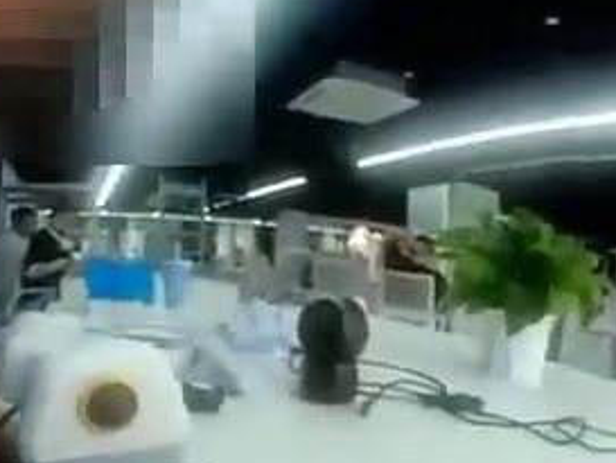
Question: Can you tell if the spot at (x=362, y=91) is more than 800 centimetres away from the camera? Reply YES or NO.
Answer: NO

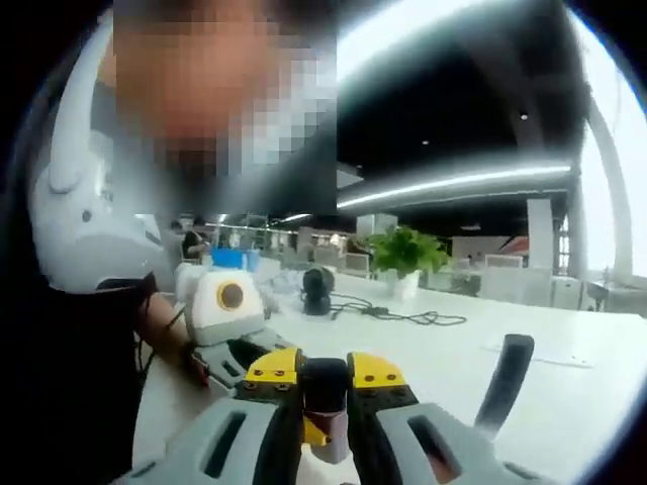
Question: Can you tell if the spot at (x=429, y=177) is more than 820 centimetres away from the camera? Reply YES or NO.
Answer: NO

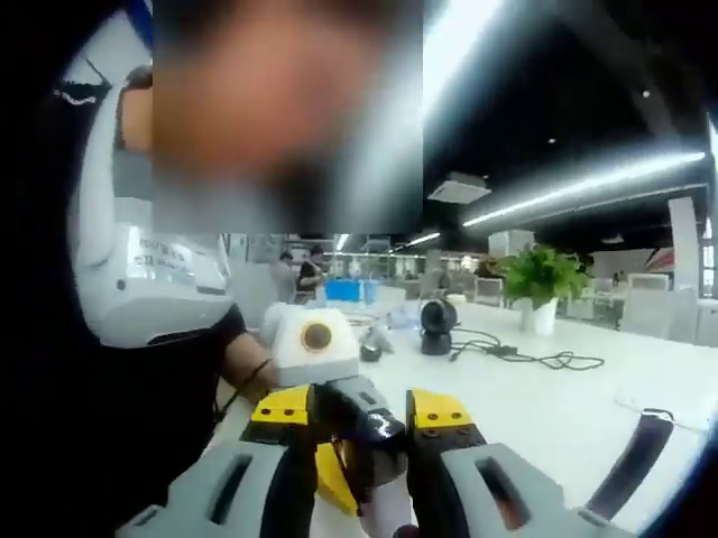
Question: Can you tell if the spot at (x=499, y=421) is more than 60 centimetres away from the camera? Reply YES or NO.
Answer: NO

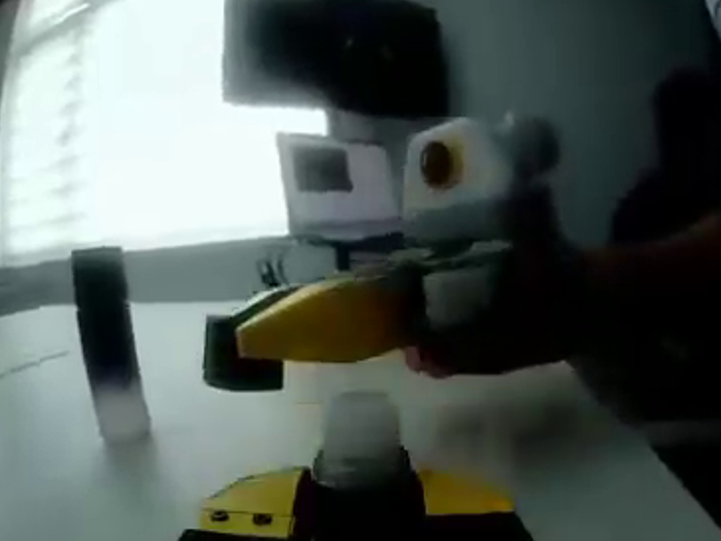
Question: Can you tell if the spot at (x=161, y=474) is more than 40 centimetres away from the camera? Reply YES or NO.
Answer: NO

